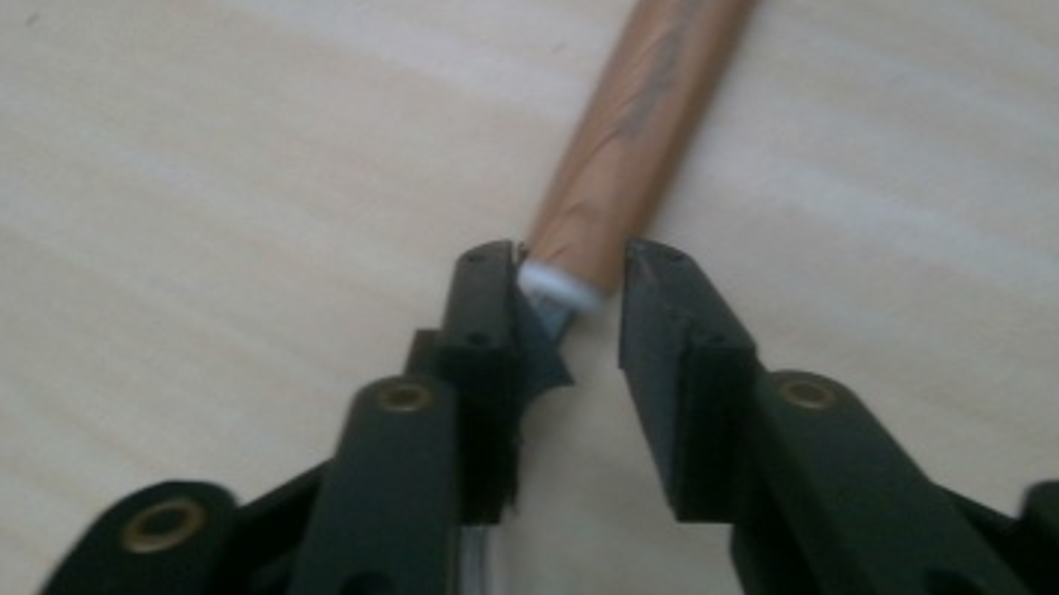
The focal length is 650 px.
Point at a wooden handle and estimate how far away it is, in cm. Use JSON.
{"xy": [649, 99], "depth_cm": 14.1}
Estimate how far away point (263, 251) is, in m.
0.170
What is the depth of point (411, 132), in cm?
16.5
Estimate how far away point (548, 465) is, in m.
0.151
